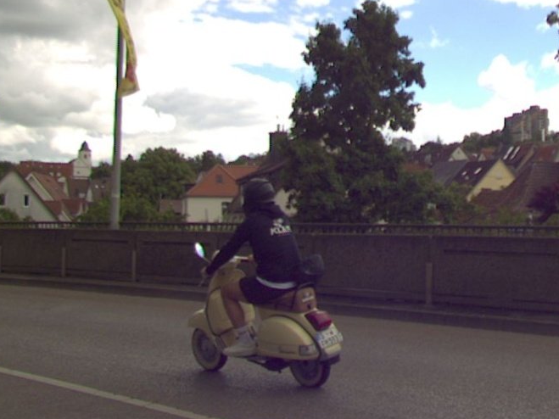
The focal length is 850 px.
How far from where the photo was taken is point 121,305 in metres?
13.6

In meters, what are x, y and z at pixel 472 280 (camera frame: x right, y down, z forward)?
(2.42, 0.86, 10.31)

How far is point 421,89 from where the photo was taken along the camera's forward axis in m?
23.8

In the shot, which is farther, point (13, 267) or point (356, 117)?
point (356, 117)

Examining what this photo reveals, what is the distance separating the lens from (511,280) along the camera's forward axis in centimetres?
990

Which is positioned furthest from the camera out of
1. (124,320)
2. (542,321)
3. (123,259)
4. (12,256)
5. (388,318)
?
(12,256)

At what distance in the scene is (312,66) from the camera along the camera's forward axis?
76.7ft

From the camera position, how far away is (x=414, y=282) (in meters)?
6.39

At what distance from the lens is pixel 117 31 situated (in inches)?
688

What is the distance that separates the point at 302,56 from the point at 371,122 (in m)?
2.85

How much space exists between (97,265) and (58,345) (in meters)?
6.13

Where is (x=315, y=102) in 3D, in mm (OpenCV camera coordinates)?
(989, -2725, 22156)

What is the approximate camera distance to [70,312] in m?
13.0

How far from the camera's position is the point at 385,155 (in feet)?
70.3

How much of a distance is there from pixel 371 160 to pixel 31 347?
1261 cm

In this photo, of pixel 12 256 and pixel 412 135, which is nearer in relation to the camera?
pixel 12 256

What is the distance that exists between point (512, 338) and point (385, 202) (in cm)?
1175

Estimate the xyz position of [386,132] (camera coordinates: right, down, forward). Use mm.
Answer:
(2837, -1950, 21979)

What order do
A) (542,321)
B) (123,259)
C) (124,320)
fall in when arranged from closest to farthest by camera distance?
1. (542,321)
2. (124,320)
3. (123,259)

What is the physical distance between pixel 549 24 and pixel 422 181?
5.25 m

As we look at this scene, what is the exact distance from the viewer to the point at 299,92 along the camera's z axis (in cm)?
2229

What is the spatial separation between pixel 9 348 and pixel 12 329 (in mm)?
1326

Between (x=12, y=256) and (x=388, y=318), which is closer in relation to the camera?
(x=388, y=318)
